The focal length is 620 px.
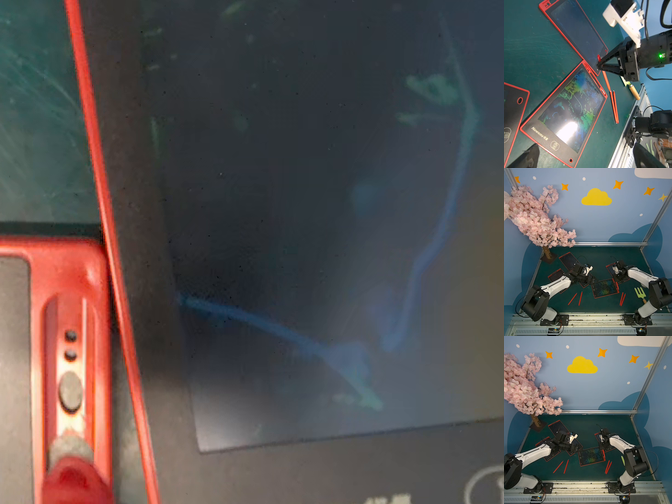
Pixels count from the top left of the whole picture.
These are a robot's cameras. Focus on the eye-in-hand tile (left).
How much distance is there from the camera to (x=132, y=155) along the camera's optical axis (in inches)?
4.61

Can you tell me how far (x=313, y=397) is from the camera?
0.138 metres

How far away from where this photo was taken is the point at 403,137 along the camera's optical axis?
0.419ft

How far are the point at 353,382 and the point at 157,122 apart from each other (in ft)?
0.208

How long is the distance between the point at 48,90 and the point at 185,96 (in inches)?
1.03

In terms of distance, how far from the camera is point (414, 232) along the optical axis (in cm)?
13.3

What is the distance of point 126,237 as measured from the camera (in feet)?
0.397

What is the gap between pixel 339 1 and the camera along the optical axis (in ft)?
0.389

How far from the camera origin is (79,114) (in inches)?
4.50

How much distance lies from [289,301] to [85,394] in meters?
0.045

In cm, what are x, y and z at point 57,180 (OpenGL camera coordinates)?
(-3.8, 1.3, -11.6)

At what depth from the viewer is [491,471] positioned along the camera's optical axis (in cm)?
14.9

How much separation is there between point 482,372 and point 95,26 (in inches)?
3.91

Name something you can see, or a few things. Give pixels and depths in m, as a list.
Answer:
- groove [72,356]: 0.123 m

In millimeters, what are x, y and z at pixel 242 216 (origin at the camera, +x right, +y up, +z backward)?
(-3, 7, -125)
